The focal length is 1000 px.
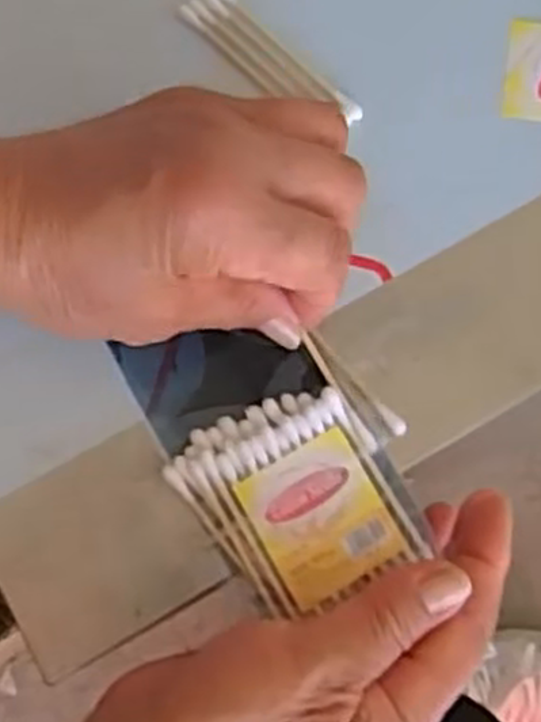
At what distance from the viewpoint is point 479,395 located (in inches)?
13.29

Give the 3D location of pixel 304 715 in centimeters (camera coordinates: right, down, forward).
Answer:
(0.9, 9.4, 27.7)

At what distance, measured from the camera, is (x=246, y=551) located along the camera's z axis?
0.32 metres

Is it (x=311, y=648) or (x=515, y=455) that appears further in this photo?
(x=515, y=455)

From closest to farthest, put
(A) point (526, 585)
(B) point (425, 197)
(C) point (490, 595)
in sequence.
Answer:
(C) point (490, 595) → (B) point (425, 197) → (A) point (526, 585)

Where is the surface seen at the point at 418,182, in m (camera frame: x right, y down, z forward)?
(0.052, -0.063, 0.352)

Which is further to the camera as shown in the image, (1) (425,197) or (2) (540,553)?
(2) (540,553)

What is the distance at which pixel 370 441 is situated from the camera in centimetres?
32.6

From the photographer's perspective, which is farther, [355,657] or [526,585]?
[526,585]

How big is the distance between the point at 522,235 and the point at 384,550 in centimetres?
11.9

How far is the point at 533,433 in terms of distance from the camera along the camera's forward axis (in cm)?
80.6

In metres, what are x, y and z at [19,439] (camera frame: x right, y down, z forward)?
(-0.082, 0.025, 0.328)

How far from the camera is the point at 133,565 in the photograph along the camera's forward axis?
322mm

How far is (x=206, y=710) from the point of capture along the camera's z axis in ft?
0.89

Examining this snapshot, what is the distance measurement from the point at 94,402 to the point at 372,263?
0.10 meters

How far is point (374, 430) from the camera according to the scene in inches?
12.94

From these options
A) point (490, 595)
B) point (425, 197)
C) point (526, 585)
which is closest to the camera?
point (490, 595)

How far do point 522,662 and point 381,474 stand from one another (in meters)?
0.42

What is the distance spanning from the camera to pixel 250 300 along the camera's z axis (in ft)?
1.01

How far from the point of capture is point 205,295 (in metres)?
0.29

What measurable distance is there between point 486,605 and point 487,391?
69 mm

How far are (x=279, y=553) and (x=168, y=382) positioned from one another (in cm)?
6.6

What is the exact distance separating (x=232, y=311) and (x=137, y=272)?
1.76 inches
